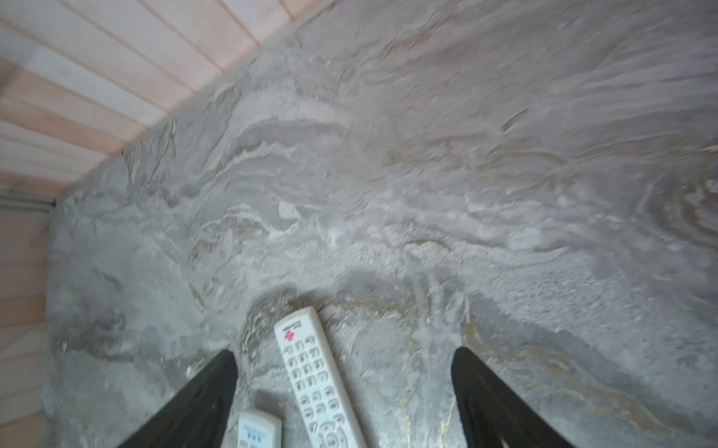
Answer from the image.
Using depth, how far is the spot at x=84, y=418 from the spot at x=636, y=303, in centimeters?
Best guess: 76.1 cm.
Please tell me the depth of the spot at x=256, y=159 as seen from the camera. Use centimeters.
Maybe 33.1 cm.
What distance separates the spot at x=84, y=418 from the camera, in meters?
0.443 m from the camera.
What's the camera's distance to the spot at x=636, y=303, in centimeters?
Maybe 16.9 cm.
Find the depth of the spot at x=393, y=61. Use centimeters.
That's 26.3 cm.
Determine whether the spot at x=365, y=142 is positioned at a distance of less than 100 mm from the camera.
Nope
